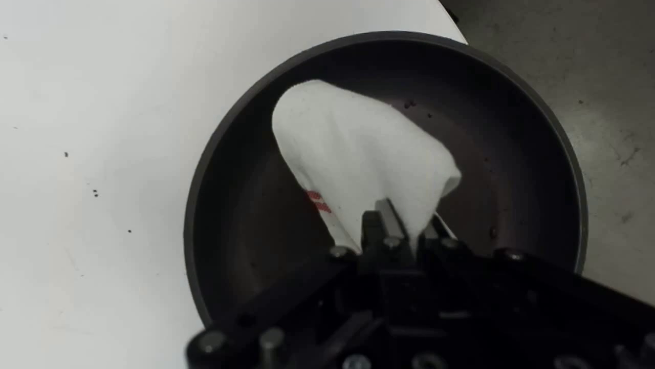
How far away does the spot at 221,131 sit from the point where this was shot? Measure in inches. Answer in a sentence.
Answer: The spot at 221,131 sits 10.8 inches from the camera.
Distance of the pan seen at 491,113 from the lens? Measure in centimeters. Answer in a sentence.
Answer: The pan seen at 491,113 has a depth from the camera of 31.2 centimeters.
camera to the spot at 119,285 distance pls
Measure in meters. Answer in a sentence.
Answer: The camera sees the spot at 119,285 at a depth of 0.342 meters.
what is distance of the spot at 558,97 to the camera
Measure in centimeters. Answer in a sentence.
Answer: From the viewpoint of this photo, the spot at 558,97 is 116.7 centimeters away.
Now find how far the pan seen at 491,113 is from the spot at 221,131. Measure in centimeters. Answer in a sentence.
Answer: The direct distance between the spot at 221,131 and the pan seen at 491,113 works out to 21.8 centimeters.
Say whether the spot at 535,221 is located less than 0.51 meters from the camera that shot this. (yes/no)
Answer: Yes.
